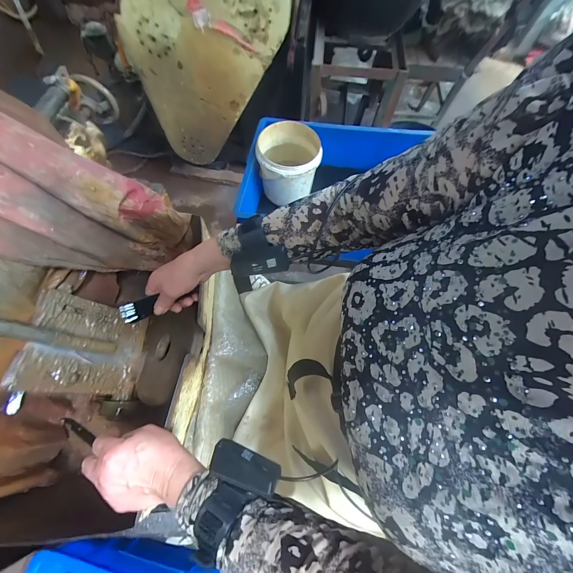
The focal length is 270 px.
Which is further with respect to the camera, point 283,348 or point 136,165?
point 136,165

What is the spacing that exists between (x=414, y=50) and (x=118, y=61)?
1758 millimetres

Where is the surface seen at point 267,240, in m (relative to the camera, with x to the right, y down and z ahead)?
(-0.025, -0.061, 0.358)

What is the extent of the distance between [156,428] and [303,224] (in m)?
0.315

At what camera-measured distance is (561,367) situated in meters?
0.130

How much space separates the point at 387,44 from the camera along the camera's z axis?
1369 mm

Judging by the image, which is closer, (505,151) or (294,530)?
(505,151)

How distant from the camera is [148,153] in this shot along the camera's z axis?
1.709 metres

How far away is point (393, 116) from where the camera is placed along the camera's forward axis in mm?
1657

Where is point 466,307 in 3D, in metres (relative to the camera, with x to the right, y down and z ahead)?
(0.111, 0.013, 0.167)

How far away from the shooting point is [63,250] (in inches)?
17.28

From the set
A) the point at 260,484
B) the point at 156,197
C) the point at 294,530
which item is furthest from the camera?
the point at 156,197

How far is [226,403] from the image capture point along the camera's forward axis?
21.03 inches

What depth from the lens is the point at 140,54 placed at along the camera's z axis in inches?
40.62

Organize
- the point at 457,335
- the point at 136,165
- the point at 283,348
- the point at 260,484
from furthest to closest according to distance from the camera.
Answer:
1. the point at 136,165
2. the point at 283,348
3. the point at 260,484
4. the point at 457,335

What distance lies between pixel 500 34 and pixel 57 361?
219.2 cm

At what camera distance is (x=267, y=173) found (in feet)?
2.179

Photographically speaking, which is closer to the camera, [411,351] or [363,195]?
[411,351]

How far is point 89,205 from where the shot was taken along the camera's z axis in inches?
17.72

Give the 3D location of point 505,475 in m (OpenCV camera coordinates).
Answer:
(0.110, 0.095, 0.135)

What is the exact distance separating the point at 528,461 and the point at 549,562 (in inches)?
1.54

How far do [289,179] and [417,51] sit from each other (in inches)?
70.67

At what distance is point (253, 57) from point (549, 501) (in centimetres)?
132.8
